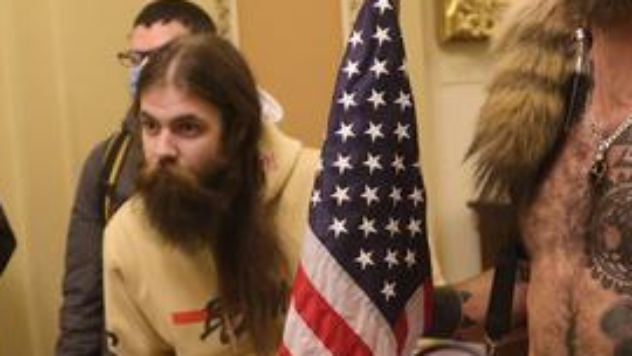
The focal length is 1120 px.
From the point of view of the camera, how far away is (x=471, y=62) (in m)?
4.32

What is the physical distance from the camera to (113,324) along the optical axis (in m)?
2.52

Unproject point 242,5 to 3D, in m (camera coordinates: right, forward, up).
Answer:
(-0.25, 3.82, 0.58)

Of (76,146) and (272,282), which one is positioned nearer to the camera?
(272,282)

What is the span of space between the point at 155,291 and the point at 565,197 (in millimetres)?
956

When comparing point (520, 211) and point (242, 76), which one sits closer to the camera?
point (520, 211)

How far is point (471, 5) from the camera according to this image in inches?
167

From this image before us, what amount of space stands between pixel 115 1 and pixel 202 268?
155 centimetres

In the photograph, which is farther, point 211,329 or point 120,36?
point 120,36

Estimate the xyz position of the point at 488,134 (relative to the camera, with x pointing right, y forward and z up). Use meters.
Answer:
(0.31, 1.98, 0.08)

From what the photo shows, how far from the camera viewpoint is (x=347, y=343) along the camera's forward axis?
191cm

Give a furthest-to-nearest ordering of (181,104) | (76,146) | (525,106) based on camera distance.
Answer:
(76,146), (181,104), (525,106)

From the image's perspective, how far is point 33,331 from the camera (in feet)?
12.5

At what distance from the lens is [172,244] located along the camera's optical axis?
2412 mm

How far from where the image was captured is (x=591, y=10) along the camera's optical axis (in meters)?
1.85

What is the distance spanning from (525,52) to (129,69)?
75.9 inches

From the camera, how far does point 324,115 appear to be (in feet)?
12.8

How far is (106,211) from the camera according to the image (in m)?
3.14

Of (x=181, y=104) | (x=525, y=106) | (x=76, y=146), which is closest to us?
(x=525, y=106)

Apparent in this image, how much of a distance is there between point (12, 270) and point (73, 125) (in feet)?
1.87

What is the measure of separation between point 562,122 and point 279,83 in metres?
2.01

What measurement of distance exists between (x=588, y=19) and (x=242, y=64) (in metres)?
0.84

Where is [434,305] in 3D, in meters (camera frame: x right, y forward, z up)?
(0.22, 2.04, -0.23)
